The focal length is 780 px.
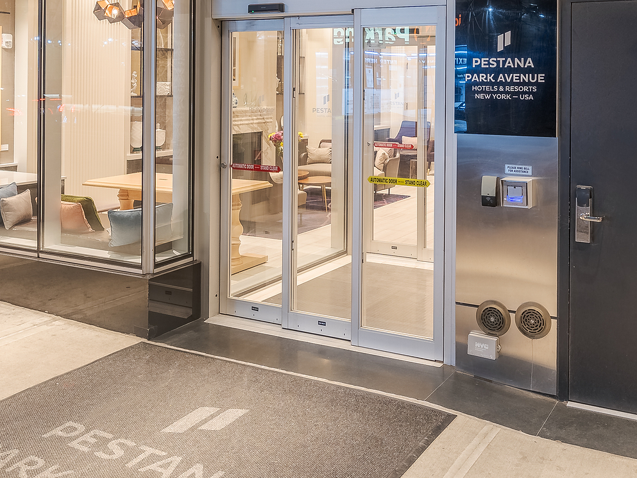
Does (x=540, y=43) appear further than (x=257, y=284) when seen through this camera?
No

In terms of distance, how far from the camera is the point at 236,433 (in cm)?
452

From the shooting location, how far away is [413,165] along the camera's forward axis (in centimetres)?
571

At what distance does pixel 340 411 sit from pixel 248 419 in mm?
557

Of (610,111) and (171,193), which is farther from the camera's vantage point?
(171,193)

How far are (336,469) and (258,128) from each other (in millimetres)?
3362

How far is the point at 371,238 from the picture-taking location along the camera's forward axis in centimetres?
613

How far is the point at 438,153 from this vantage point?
5.35 metres

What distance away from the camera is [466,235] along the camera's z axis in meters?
5.15

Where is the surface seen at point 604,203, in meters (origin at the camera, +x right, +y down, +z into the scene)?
(1.76, -0.22, 4.62)

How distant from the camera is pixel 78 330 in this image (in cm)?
657

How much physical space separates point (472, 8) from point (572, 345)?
2.25 meters

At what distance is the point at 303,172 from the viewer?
6369 millimetres

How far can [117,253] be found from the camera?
671 cm

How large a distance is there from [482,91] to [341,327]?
225 cm

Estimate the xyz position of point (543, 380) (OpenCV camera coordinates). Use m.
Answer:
(1.47, 0.91, 4.96)

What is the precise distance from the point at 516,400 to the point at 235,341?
2.33 m

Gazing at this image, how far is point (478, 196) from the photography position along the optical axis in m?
5.08

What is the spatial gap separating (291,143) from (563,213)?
2.39m

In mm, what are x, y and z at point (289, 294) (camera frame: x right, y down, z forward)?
(-200, 448, 6482)
